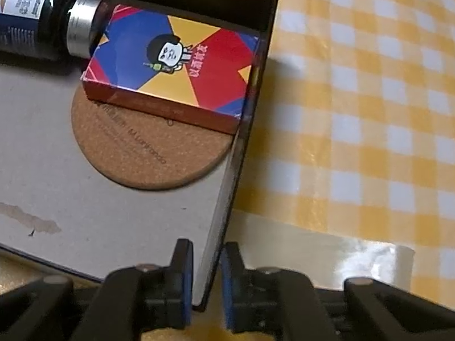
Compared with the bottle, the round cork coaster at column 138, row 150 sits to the right in the photo.
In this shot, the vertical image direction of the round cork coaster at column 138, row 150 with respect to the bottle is down.
